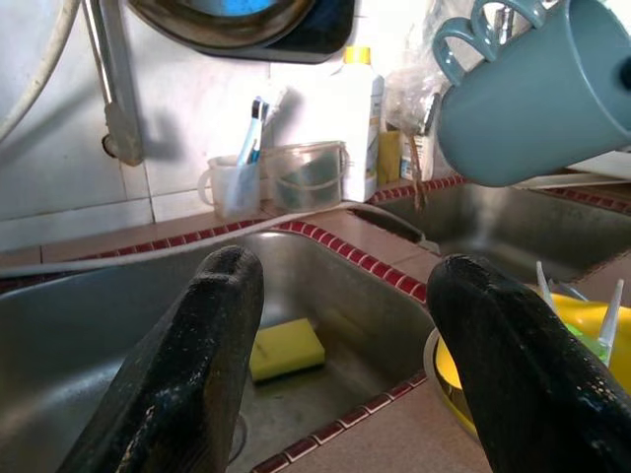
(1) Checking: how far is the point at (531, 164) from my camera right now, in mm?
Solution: 245 millimetres
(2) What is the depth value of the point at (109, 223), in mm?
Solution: 512 millimetres
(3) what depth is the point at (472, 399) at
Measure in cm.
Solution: 8.3 centimetres
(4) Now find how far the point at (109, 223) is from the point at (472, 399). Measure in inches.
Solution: 20.7 inches
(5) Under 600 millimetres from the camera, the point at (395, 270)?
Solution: yes
